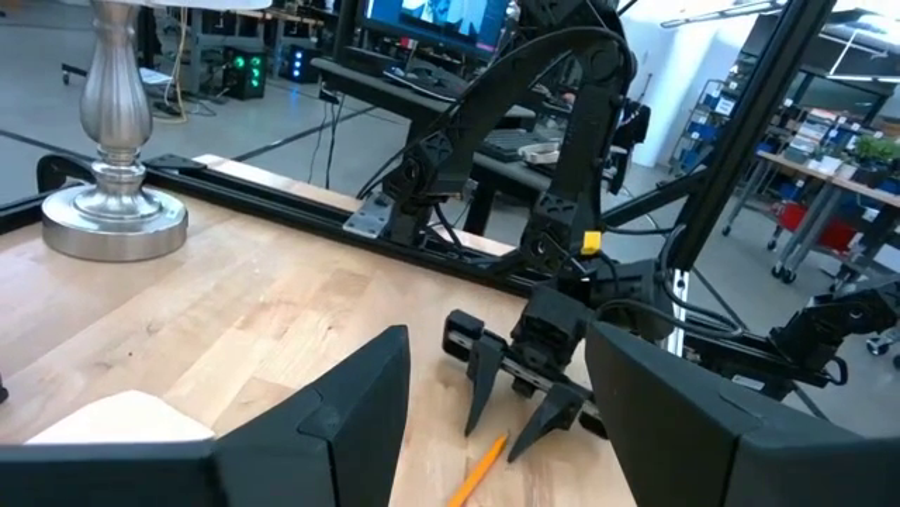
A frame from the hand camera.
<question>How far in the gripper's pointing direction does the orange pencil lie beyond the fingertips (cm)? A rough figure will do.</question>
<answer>Estimated 19 cm.</answer>
